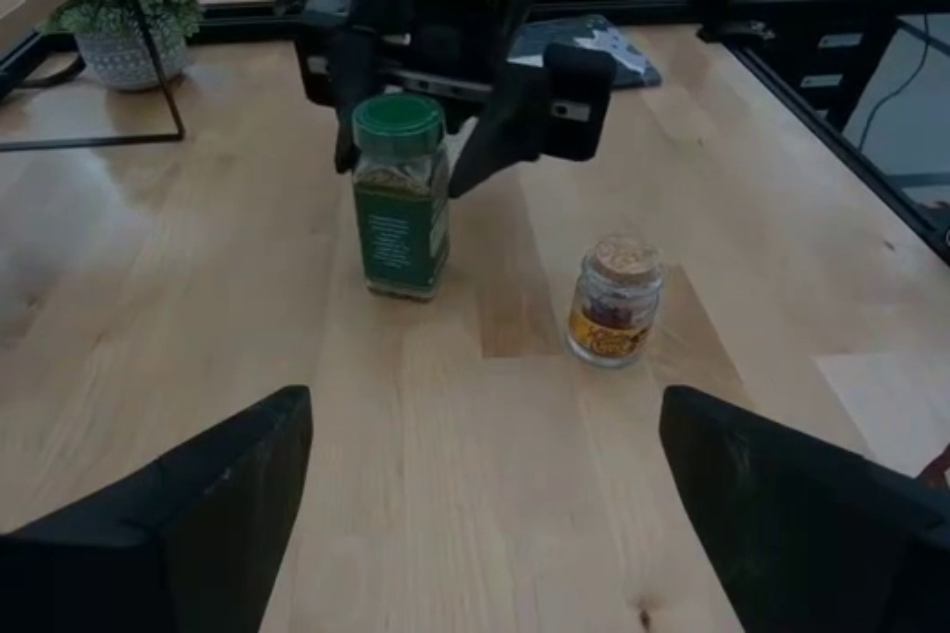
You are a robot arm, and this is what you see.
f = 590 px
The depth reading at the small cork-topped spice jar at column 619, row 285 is 269 millimeters.
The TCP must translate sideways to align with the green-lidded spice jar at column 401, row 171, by 27 millimeters left.
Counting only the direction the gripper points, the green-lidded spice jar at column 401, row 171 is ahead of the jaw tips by 189 millimeters.
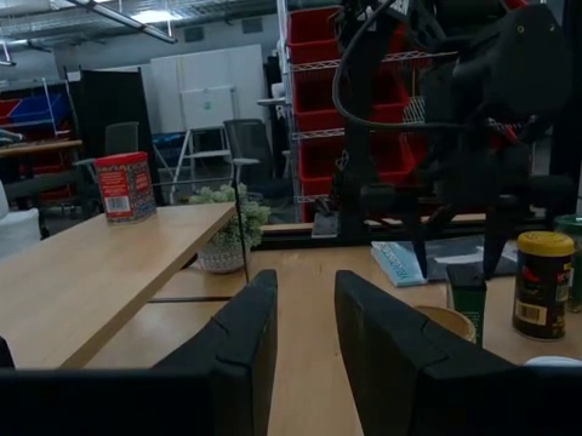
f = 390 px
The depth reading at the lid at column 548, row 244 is 385 millimeters.
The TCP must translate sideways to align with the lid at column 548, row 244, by 259 millimeters right.
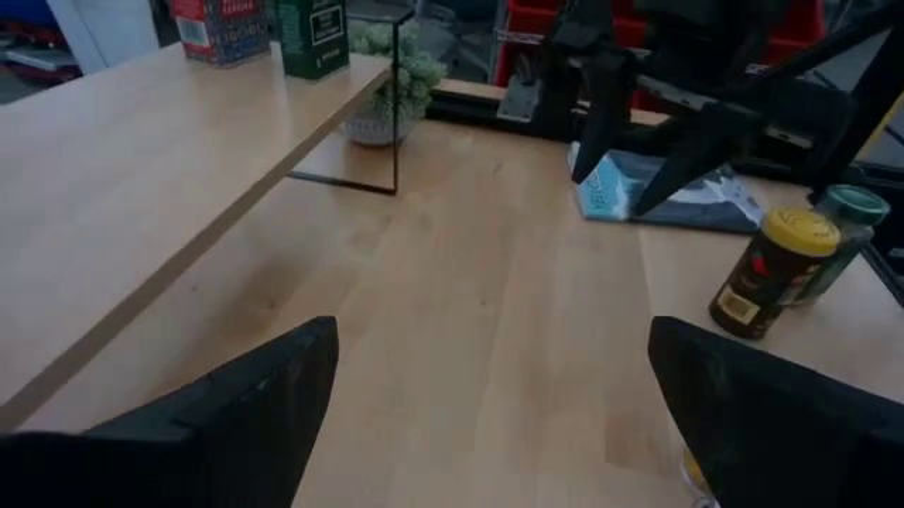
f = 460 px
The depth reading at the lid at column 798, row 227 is 328 millimeters.
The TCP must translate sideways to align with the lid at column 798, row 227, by 237 millimeters right.
